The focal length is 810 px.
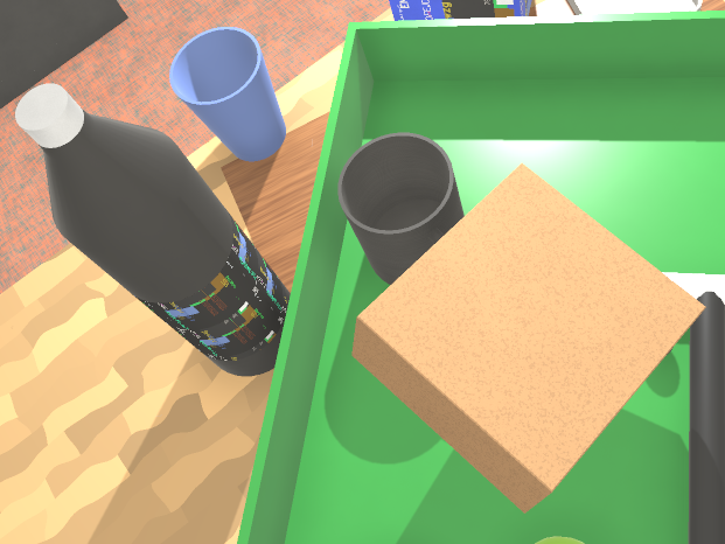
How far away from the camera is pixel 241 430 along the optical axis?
26.07 inches

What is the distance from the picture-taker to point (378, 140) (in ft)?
2.07

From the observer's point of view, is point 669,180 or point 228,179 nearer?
point 669,180

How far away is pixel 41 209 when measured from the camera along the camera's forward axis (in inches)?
68.39

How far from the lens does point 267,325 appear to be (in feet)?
2.06

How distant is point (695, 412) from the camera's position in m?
0.56

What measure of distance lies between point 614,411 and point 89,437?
0.45m

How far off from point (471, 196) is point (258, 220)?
0.645 feet

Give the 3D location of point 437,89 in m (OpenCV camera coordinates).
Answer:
(0.071, -0.172, 0.764)

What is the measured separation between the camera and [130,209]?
46.7cm

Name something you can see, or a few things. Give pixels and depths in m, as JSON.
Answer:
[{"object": "mug", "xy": [398, 199], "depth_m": 0.706}, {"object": "cup", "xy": [220, 76], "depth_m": 0.758}]

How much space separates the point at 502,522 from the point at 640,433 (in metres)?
0.12

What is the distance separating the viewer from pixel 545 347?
0.49m

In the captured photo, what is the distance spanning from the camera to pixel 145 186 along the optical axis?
1.535 ft

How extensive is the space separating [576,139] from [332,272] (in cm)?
24.3

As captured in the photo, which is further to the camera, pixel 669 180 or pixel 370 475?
pixel 669 180

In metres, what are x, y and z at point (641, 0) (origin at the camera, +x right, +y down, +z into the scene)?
(0.260, -0.252, 0.751)
